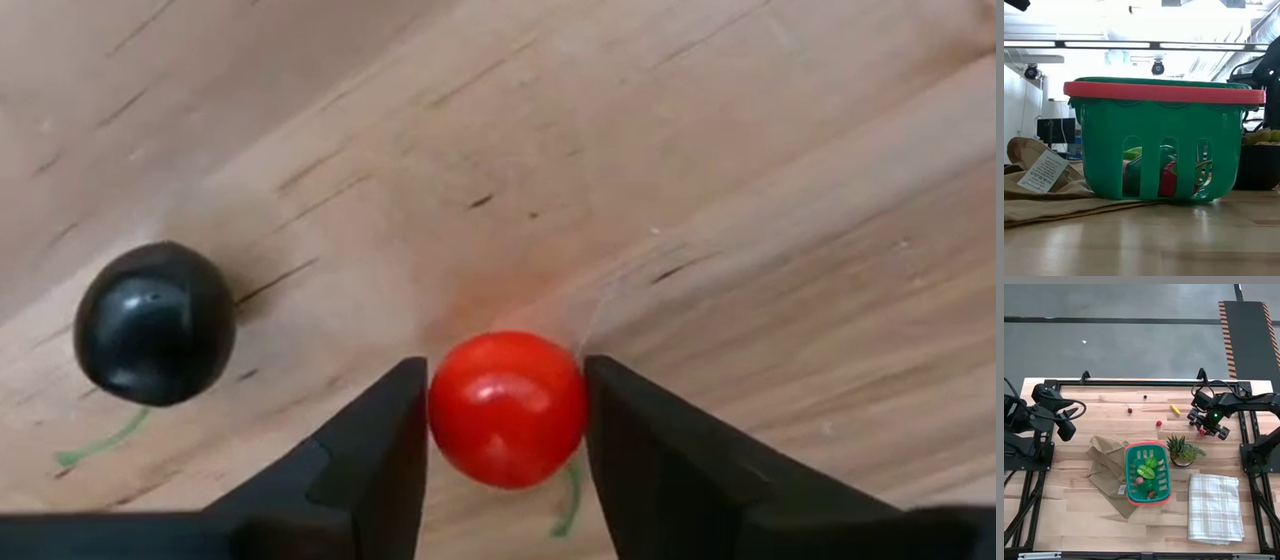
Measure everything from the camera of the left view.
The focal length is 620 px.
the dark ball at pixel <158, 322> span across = 2 centimetres
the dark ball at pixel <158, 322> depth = 9 centimetres
